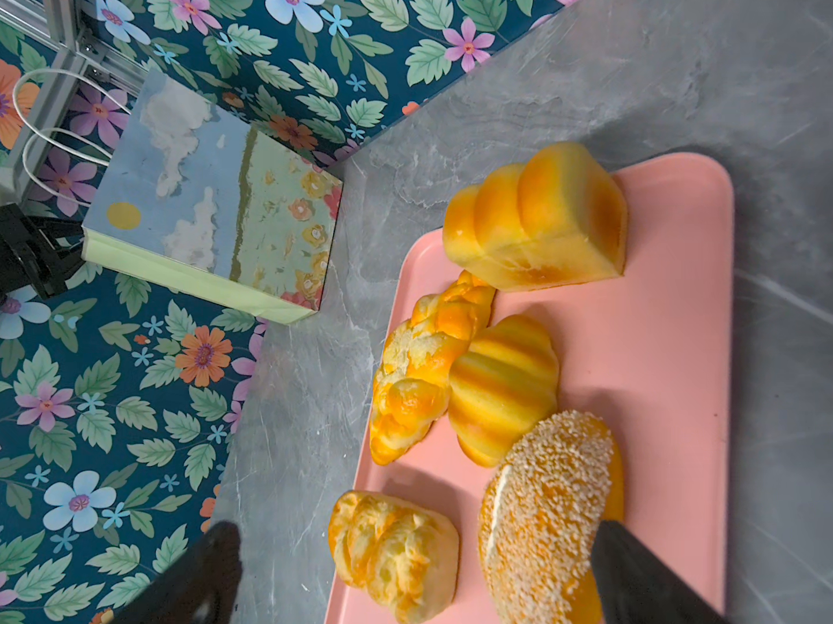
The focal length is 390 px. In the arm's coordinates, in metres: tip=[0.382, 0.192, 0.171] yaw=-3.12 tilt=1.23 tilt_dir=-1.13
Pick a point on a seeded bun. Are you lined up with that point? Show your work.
Seeded bun: at (556, 487)
Where the gripper would land if it went straight down: (662, 558)
Offset right in the image ~ -0.017 m
Offset up in the image ~ 0.026 m
Image right, in the arm's axes = (cos(yaw), sin(yaw)) = (cos(-3.12), sin(-3.12)) = (-1.000, -0.022)
Image up, in the arm's axes = (-sin(yaw), cos(yaw)) = (0.022, -1.000)
Move = offset right * image right + offset up * image up = -0.017 * (-1.000, -0.022) + 0.026 * (0.022, -1.000) = (0.018, -0.026) m
New position = tip + move = (0.382, 0.192) + (0.018, -0.026) = (0.400, 0.166) m
Length of the move = sqrt(0.018**2 + (-0.026)**2) = 0.032 m
Lined up (within 0.02 m)? 0.032 >= 0.02, so no
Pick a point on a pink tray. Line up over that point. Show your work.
Pink tray: at (640, 331)
Where the gripper would land if it went straight down: (662, 558)
Offset right in the image ~ 0.024 m, after correcting for the viewing angle (in raw pixels, the point is left of the landing spot)
Offset up in the image ~ 0.101 m
Image right, in the arm's axes = (cos(yaw), sin(yaw)) = (cos(-3.12), sin(-3.12)) = (-1.000, -0.022)
Image up, in the arm's axes = (-sin(yaw), cos(yaw)) = (0.022, -1.000)
Move = offset right * image right + offset up * image up = 0.024 * (-1.000, -0.022) + 0.101 * (0.022, -1.000) = (-0.022, -0.102) m
New position = tip + move = (0.382, 0.192) + (-0.022, -0.102) = (0.360, 0.090) m
Length of the move = sqrt((-0.022)**2 + (-0.102)**2) = 0.104 m
Lined up before moving (within 0.02 m)? 0.104 >= 0.02, so no
